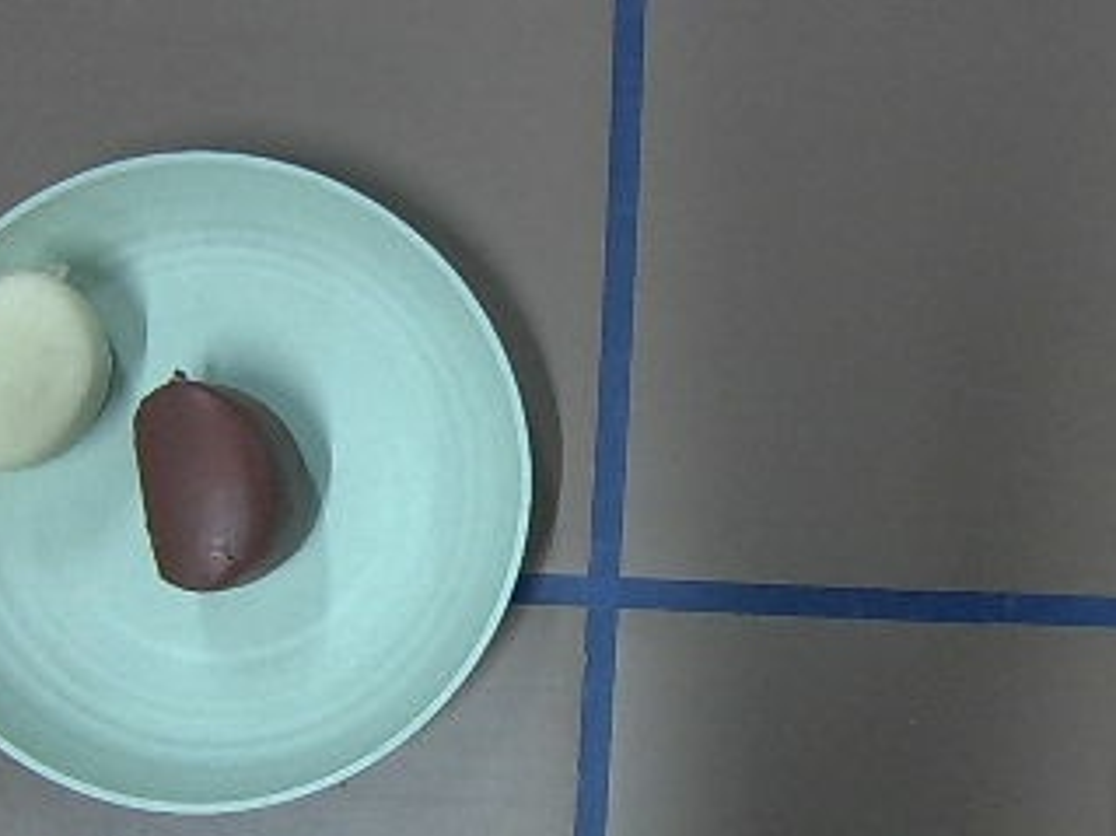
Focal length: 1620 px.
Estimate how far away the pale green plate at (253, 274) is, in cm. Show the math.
Real size ≈ 20.1 cm
Edges: (199, 155), (199, 809)
Size in pixels = 809 − 155 = 654 px
Depth = focal length × real size ÷ size in pixels = 1620 × 20.1 ÷ 654 = 49.8 cm
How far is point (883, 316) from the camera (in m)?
0.523
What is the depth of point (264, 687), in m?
0.515
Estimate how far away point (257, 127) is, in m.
0.521
